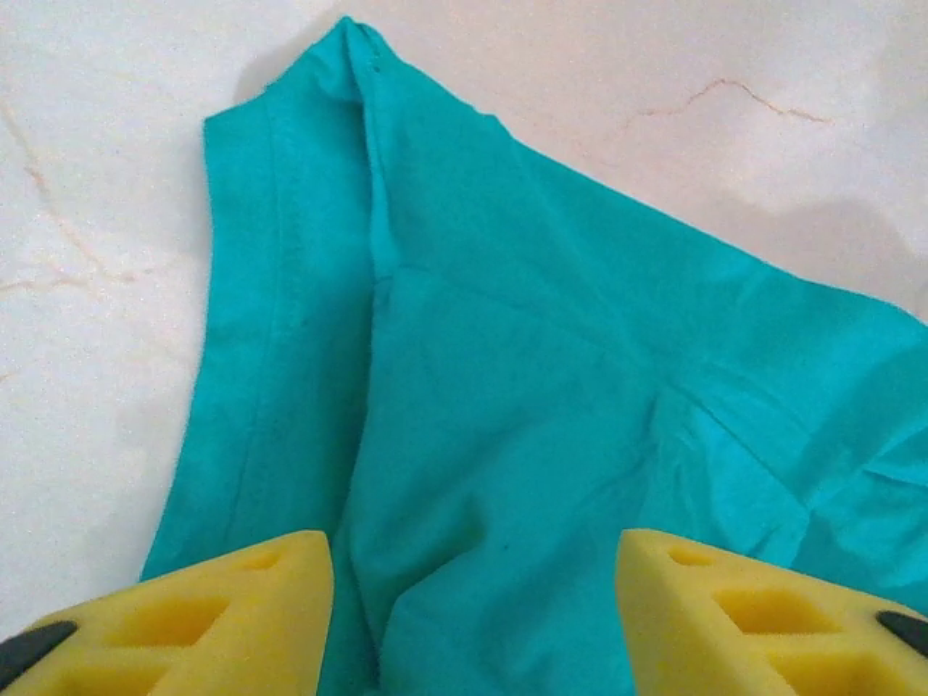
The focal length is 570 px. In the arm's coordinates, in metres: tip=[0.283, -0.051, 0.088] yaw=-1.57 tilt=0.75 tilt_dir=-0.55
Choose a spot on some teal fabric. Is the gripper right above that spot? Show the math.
Teal fabric: at (482, 366)
Spot straight below the gripper: (372, 518)
Offset right in the picture ~ 0.032 m
Offset up in the picture ~ 0.041 m
Picture right, in the arm's axes = (cos(yaw), sin(yaw)) = (cos(-1.57), sin(-1.57)) = (0.001, -1.000)
Picture up, in the arm's axes = (-sin(yaw), cos(yaw)) = (1.000, 0.001)
Move = offset right * picture right + offset up * picture up = 0.032 * (0.001, -1.000) + 0.041 * (1.000, 0.001) = (0.041, -0.032) m
Target = tip + move = (0.283, -0.051) + (0.041, -0.032) = (0.324, -0.083) m
Length of the move = sqrt(0.041**2 + (-0.032)**2) = 0.052 m
Lined up (within 0.02 m)? 0.052 >= 0.02, so no
